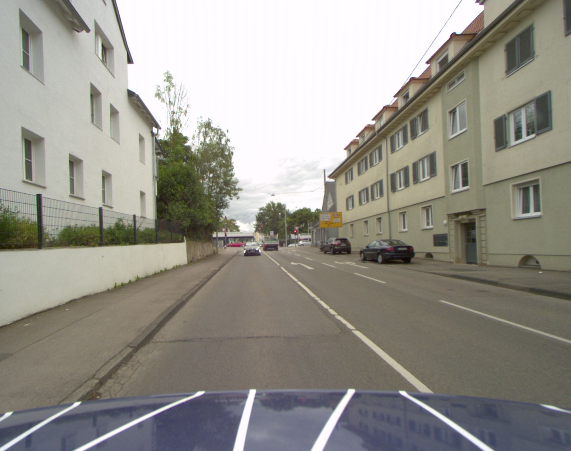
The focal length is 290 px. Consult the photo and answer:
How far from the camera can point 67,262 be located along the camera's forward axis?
6311 millimetres

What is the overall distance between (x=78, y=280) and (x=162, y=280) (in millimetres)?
4413

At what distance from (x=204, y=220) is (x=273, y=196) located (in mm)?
14321

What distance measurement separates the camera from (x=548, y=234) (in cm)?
1171

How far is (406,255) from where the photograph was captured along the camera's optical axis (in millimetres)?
16856

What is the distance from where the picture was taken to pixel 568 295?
8.28 m

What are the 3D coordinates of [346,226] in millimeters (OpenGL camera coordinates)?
(6587, -188, -34252)

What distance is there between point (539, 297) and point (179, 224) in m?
16.4

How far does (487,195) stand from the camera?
14427mm

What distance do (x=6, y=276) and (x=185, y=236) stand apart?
14.9 metres

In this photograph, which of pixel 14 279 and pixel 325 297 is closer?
pixel 14 279

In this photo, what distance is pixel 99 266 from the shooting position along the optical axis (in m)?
7.64

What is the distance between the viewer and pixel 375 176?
86.2 ft

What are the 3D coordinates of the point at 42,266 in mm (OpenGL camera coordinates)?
(-5064, -834, -5471)

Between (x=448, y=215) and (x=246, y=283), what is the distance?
11.8m

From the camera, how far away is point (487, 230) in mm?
14463

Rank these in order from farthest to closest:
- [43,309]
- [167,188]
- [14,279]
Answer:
[167,188], [43,309], [14,279]

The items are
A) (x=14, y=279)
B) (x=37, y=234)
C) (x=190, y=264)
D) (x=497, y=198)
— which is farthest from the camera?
(x=190, y=264)

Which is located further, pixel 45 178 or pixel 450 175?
pixel 450 175

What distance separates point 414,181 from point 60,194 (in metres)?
19.3

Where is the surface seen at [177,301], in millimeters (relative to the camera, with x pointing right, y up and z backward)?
(-2864, -1974, -7233)

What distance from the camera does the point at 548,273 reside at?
1168cm
